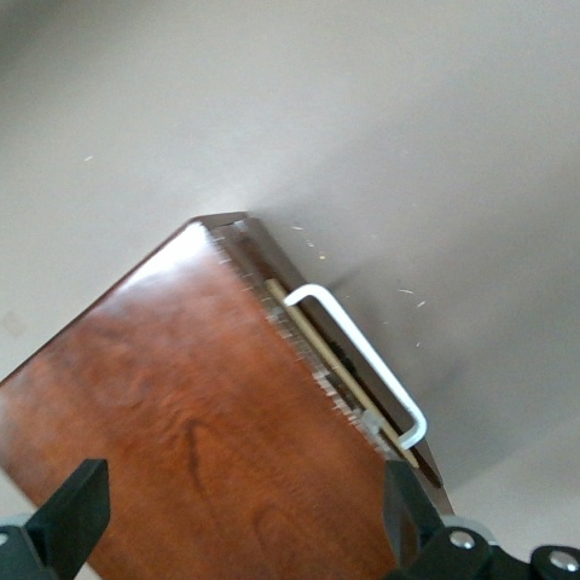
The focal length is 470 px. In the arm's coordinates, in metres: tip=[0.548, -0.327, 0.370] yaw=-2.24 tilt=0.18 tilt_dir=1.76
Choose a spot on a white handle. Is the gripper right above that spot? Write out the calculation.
White handle: at (314, 290)
Where the gripper would land: (292, 321)
Offset right in the picture ~ 0.015 m
Offset up in the picture ~ 0.016 m
Picture right, in the arm's axes = (cos(yaw), sin(yaw)) = (cos(-2.24), sin(-2.24)) = (-0.620, -0.784)
Picture up, in the arm's axes = (-sin(yaw), cos(yaw)) = (0.784, -0.620)
Move = offset right * picture right + offset up * picture up = 0.015 * (-0.620, -0.784) + 0.016 * (0.784, -0.620) = (0.003, -0.022) m
Goal = tip + move = (0.548, -0.327) + (0.003, -0.022) = (0.551, -0.349) m
Length of the move = sqrt(0.003**2 + (-0.022)**2) = 0.022 m
Lined up (within 0.02 m)? 0.022 >= 0.02, so no
